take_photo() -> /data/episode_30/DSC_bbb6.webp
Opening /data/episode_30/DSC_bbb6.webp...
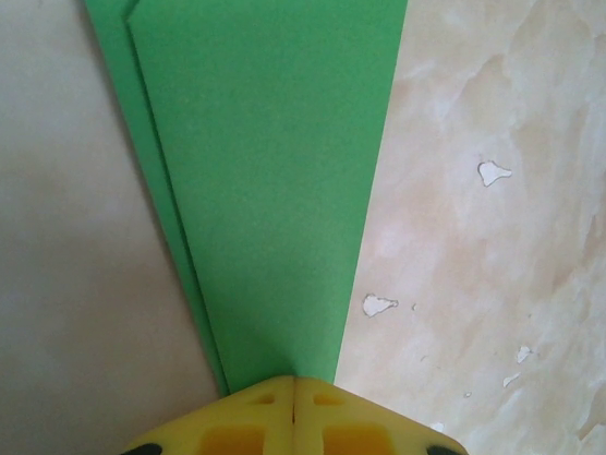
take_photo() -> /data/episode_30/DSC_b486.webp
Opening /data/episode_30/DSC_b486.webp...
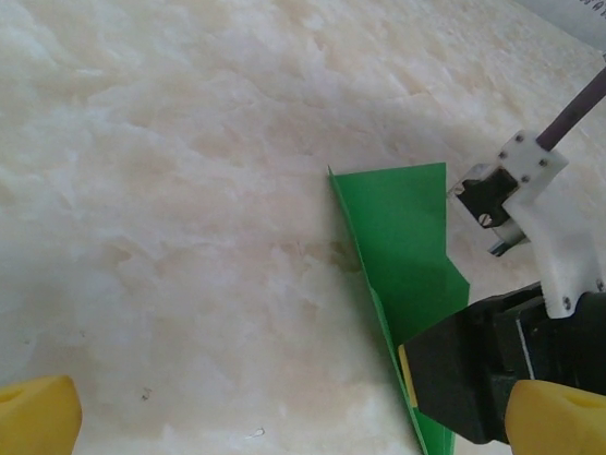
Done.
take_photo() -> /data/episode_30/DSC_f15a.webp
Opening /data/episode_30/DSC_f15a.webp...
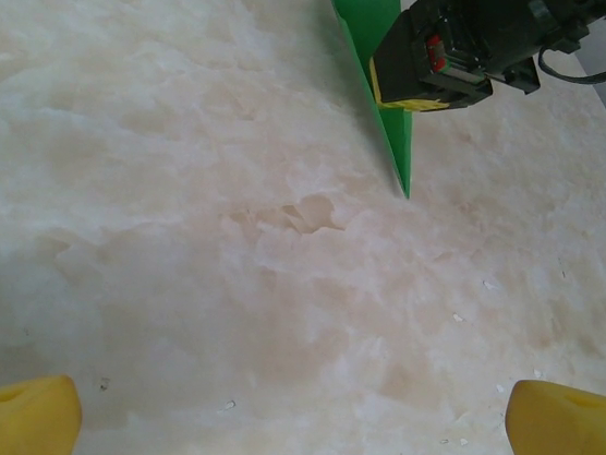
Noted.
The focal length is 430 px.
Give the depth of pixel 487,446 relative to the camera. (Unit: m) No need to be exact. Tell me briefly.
Estimated at 0.27 m.

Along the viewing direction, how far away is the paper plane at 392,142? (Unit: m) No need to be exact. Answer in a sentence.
The paper plane at 392,142 sits about 0.33 m away.

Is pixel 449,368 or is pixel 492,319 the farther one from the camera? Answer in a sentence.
Pixel 492,319 is farther.

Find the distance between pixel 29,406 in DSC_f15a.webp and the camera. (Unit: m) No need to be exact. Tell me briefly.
About 0.08 m.

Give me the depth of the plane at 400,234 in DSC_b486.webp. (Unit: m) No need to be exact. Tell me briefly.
Around 0.26 m.

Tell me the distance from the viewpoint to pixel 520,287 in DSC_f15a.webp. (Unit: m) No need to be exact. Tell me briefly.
Around 0.36 m.

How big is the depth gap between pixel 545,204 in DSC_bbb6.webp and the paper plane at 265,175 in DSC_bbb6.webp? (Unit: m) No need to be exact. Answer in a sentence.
Pixel 545,204 in DSC_bbb6.webp is farther by 0.07 m.

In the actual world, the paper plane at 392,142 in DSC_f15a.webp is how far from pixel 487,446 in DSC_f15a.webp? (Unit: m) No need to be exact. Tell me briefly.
0.22 m

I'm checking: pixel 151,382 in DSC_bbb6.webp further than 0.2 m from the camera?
No

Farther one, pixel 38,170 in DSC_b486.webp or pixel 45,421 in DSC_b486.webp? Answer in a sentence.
I think pixel 38,170 in DSC_b486.webp.

